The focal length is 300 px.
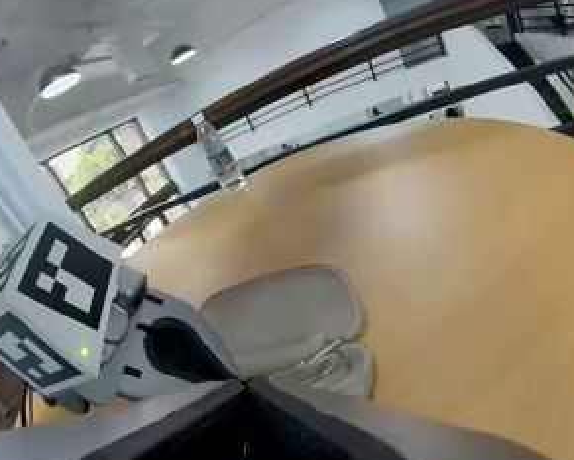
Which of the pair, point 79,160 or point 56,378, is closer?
point 56,378

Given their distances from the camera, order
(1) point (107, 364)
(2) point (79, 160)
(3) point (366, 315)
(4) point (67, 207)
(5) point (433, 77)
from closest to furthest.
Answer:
(1) point (107, 364), (3) point (366, 315), (4) point (67, 207), (2) point (79, 160), (5) point (433, 77)

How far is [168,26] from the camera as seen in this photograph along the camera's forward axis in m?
5.01

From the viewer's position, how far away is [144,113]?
18.791 ft

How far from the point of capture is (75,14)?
310.6cm

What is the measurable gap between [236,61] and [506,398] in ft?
21.88

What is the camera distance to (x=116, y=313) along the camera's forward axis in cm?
17.7

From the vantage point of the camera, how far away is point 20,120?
3.11 metres

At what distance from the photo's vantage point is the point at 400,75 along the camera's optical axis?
5552 mm

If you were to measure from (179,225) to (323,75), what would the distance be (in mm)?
554

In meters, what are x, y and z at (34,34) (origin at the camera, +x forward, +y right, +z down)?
(2.754, -3.354, -2.706)

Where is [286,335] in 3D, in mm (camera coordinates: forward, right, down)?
(257, 0, 94)

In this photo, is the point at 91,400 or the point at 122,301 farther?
the point at 122,301

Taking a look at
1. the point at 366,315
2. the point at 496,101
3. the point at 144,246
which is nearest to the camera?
the point at 366,315

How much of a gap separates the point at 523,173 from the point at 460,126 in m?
0.23

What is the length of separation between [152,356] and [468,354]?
0.24m

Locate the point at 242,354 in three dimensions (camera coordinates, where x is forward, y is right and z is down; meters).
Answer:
(0.256, -0.039, 0.114)

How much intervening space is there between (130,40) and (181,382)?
4.86 metres

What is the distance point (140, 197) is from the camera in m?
5.63

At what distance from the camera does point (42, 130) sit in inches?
138.58

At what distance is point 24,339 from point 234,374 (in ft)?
0.53

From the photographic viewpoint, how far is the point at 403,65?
17.743 ft

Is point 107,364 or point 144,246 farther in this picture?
point 144,246
